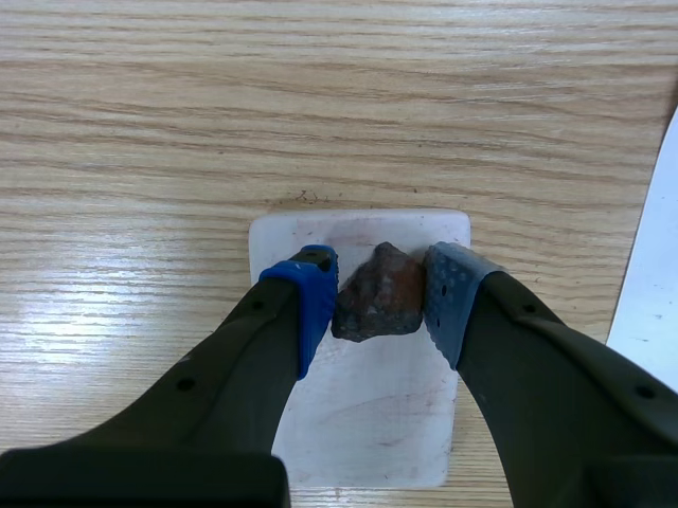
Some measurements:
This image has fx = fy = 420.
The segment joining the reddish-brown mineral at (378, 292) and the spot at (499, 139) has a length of 56 millimeters.
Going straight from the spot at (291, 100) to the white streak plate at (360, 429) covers 105 millimeters.
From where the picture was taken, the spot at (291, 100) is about 114 millimeters away.
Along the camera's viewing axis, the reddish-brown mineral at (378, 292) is 128 millimeters out.
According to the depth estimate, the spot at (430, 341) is 125 millimeters from the camera.
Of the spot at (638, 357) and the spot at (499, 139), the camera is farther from the spot at (638, 357).
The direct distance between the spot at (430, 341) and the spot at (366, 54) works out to 83 millimeters.
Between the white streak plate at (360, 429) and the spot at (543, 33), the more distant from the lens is the white streak plate at (360, 429).
